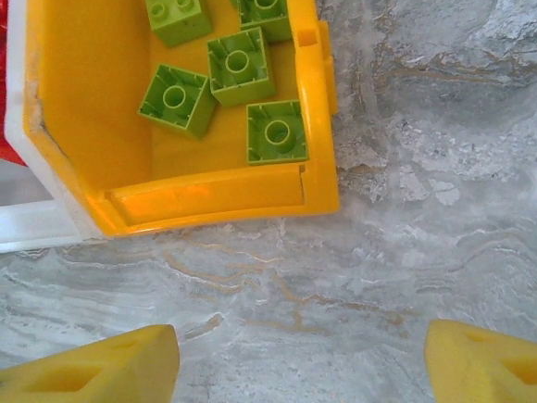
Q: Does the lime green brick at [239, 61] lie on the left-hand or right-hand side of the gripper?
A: left
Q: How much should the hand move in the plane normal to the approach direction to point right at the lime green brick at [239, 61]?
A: 3.3 centimetres left and 5.8 centimetres up
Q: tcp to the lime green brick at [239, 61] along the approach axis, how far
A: about 14.3 centimetres
